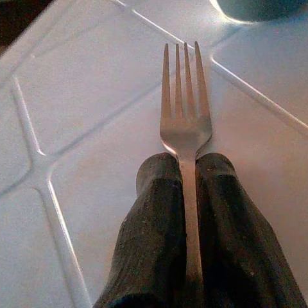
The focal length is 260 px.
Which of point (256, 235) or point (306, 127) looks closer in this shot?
point (256, 235)

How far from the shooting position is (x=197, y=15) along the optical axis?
17.0cm

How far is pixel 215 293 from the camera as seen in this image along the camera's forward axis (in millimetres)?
62

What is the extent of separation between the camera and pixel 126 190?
108 mm

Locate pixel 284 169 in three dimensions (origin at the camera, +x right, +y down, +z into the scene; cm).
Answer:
(5.2, 0.6, 10.0)

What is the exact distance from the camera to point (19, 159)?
138 mm

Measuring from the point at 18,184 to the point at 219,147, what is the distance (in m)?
0.097

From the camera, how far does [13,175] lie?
0.437 feet

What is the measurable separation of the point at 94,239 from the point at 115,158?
0.119 feet

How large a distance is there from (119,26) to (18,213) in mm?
147

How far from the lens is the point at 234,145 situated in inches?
4.31

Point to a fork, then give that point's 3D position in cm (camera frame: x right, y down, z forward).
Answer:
(183, 122), at (1.4, -1.5, 12.2)

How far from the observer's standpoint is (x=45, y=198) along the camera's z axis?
120 millimetres

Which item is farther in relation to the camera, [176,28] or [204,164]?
[176,28]

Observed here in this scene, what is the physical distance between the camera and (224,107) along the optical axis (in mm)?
122

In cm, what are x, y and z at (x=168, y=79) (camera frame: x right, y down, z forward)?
(0.8, -4.0, 14.0)

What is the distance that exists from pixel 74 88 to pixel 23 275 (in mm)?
105
